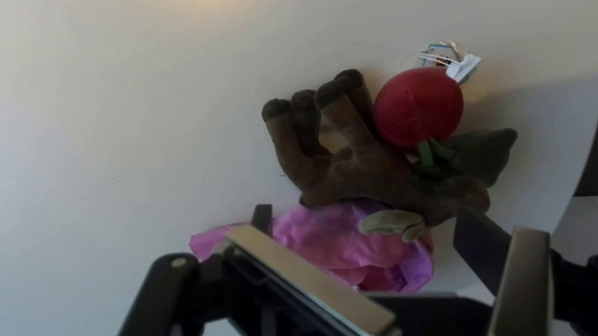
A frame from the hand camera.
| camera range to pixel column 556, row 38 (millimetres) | 337 |
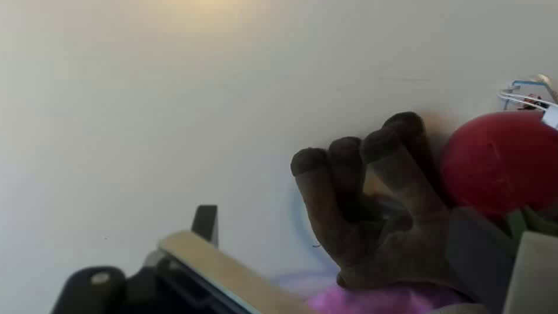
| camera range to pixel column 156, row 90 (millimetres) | 363 |
